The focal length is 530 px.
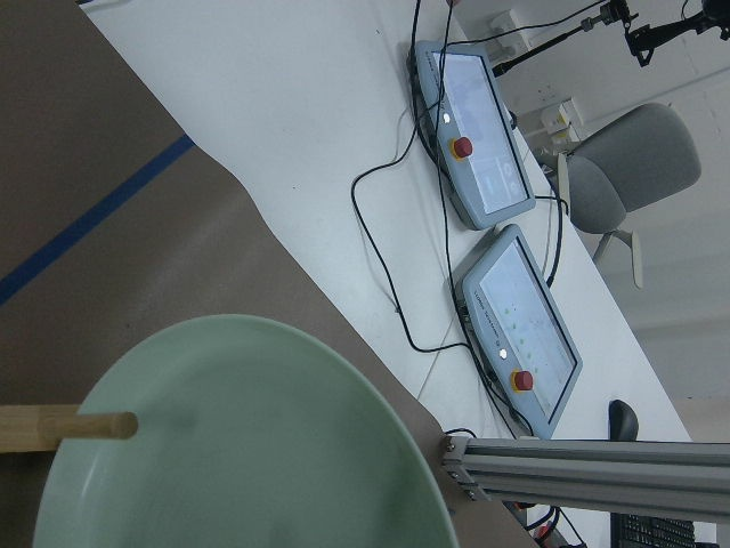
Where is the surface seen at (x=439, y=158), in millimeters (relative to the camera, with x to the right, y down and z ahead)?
(112, -177, 795)

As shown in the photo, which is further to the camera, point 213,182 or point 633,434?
point 633,434

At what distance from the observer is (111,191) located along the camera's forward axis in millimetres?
345

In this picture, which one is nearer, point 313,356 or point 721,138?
point 313,356

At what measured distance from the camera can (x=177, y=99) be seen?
0.512 metres

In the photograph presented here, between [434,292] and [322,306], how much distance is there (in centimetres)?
31.7

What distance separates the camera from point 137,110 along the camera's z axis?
36.8cm

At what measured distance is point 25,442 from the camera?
0.222 metres

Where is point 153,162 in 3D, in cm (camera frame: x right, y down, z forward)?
(-14.8, -7.9, 36.9)

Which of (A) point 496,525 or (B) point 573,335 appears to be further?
(B) point 573,335

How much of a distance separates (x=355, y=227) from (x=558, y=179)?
0.969 metres

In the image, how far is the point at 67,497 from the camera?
0.732 feet

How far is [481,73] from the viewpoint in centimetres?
90.7

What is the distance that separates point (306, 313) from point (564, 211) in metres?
0.823

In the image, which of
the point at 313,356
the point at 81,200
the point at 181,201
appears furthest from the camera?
the point at 181,201

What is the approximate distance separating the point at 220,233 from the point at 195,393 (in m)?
0.200

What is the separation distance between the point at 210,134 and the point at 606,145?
1.369m

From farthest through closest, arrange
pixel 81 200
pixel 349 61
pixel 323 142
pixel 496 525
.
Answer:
pixel 349 61 → pixel 323 142 → pixel 496 525 → pixel 81 200

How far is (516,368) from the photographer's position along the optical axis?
31.01 inches

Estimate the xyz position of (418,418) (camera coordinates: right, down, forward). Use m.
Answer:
(0.050, 0.135, 0.503)

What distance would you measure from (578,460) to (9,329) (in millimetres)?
410

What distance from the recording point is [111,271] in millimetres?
335

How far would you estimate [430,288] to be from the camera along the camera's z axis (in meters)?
0.735
